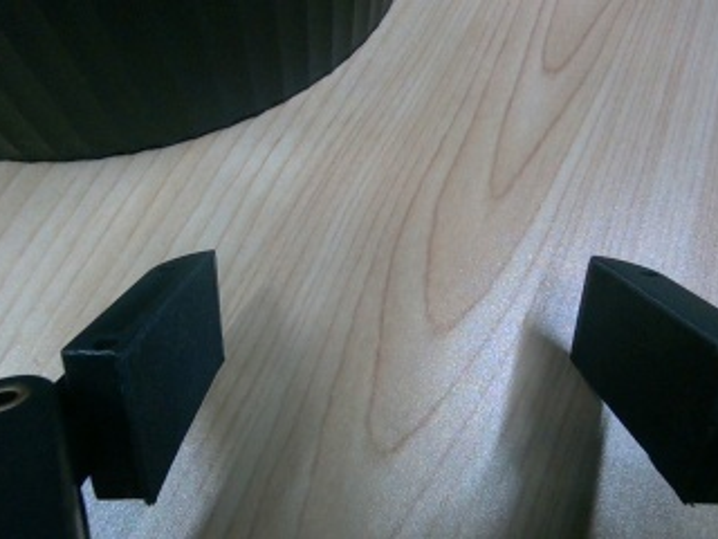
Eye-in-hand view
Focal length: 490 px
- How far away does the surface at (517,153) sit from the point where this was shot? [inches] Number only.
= 5.1
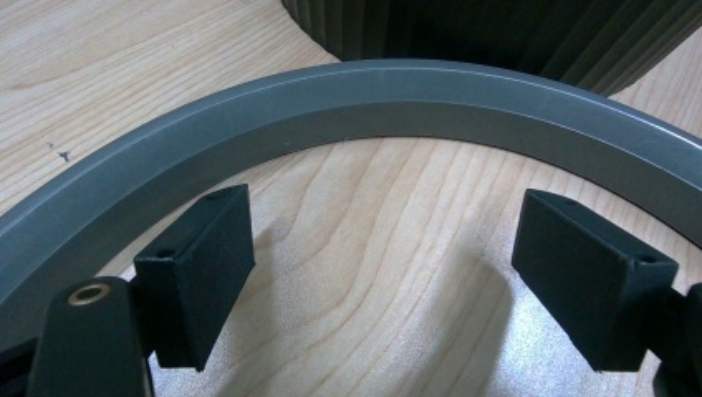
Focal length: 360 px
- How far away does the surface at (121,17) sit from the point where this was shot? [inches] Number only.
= 5.8
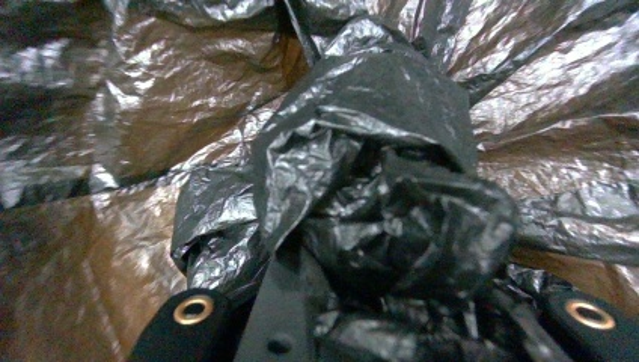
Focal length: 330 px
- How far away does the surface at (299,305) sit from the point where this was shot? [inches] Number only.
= 2.5
